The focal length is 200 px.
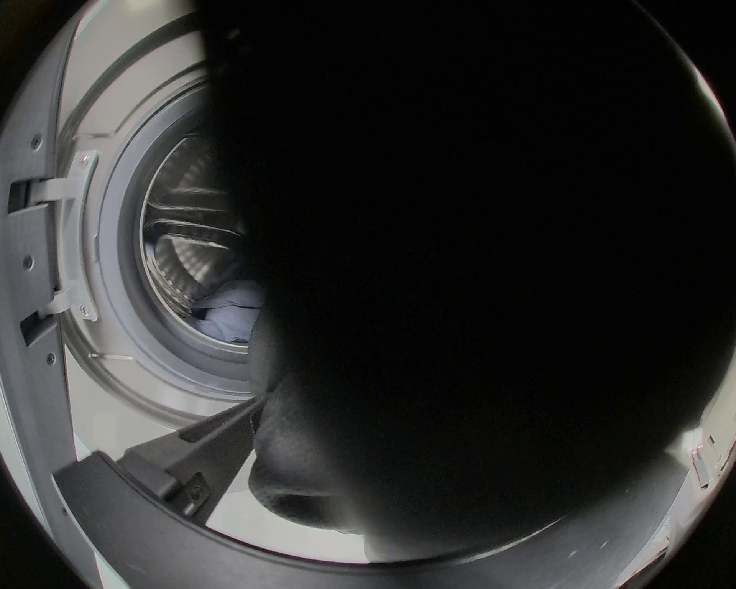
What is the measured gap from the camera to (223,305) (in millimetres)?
293

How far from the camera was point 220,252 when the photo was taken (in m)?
0.36

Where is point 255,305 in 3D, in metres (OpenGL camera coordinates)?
(-0.192, -0.021, -0.311)

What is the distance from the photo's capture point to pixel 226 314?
286 mm

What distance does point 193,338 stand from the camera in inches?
7.39

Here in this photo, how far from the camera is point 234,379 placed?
0.599 feet

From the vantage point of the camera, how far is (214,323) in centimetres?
27.2

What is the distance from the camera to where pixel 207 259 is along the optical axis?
13.70 inches

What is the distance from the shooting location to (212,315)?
0.28 m

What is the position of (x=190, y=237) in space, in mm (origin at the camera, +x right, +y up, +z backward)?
(-361, 113, -313)

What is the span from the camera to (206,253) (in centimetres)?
34.4
